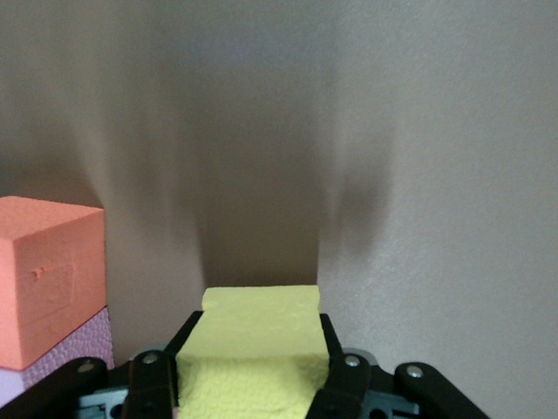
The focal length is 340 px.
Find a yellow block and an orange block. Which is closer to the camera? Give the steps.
Yellow block: at (253, 358), depth: about 12.2 cm
Orange block: at (53, 285), depth: about 15.8 cm
Depths: 12.2 < 15.8
Closer: yellow block
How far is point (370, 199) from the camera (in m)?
0.168
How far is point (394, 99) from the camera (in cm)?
15.6
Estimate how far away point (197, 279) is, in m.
0.191
